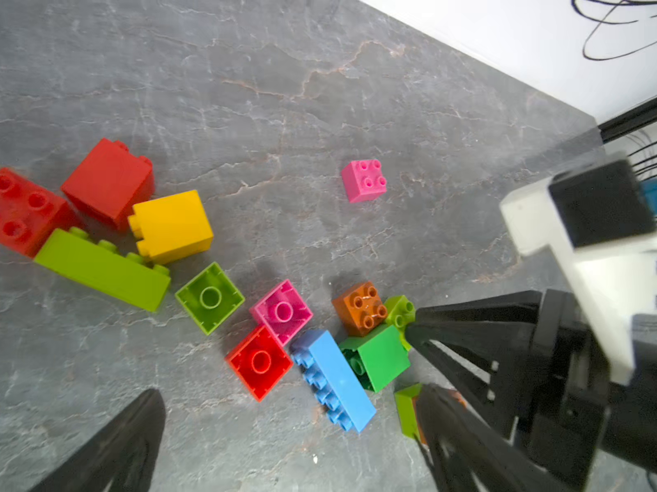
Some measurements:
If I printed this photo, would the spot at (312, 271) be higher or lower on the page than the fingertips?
Higher
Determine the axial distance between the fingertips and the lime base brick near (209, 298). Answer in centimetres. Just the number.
8.4
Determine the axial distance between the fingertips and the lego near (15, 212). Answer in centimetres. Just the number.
6.8
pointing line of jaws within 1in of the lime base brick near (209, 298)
No
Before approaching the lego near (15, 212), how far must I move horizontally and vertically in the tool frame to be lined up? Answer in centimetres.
left 13.6 / up 4.0
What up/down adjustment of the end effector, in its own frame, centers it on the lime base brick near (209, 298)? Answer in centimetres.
down 2.0
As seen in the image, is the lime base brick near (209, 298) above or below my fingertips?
Above
